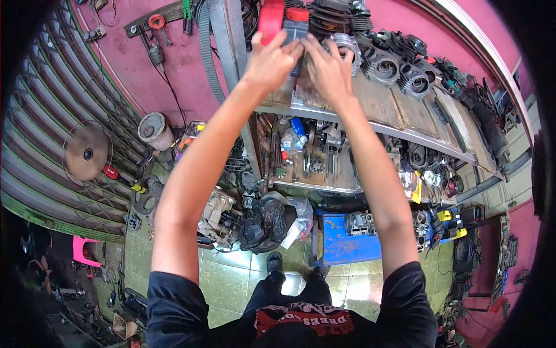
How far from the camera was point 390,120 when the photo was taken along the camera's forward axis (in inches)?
15.54

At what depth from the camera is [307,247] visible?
1.289m

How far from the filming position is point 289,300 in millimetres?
572

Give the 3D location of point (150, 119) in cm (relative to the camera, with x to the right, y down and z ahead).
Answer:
(-113.6, -51.9, 131.9)

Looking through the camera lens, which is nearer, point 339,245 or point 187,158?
point 187,158

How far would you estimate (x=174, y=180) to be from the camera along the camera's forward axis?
0.730 feet

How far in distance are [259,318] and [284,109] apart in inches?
17.65

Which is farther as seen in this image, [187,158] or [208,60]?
[208,60]

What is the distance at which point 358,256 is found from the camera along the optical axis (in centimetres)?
81.6

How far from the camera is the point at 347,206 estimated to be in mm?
1236

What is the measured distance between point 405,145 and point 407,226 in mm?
962

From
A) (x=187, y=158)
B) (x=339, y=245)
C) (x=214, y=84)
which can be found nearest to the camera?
(x=187, y=158)

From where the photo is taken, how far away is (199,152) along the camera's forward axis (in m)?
0.237

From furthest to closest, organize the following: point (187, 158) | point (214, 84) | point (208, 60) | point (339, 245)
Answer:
point (339, 245) > point (214, 84) > point (208, 60) > point (187, 158)

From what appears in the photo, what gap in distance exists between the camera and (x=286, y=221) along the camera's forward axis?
1.178m

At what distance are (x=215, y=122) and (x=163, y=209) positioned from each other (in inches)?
5.82

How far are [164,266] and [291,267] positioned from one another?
1.239m

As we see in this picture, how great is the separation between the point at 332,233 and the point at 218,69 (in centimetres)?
87.2

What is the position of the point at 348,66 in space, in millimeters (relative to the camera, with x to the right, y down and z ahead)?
(147, -214, 282)

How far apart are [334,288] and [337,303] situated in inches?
5.84

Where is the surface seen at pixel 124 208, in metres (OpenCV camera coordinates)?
(-1.490, 0.333, 1.299)

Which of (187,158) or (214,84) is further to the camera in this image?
(214,84)

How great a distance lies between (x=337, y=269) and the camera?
121.7 cm
